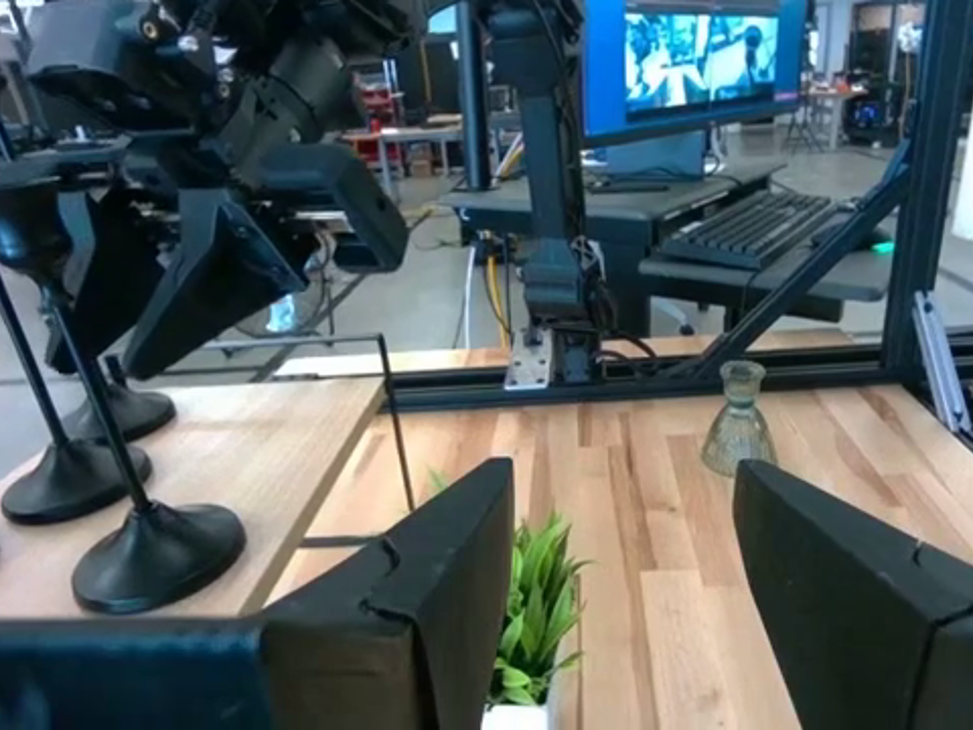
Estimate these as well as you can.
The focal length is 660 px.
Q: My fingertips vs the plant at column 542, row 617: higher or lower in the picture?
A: higher
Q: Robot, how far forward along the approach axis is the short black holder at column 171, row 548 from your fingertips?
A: 14.9 cm
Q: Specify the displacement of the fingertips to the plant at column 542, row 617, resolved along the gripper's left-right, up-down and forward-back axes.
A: 2.3 cm to the left, 17.4 cm down, 17.2 cm forward
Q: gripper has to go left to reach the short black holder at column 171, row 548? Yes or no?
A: yes
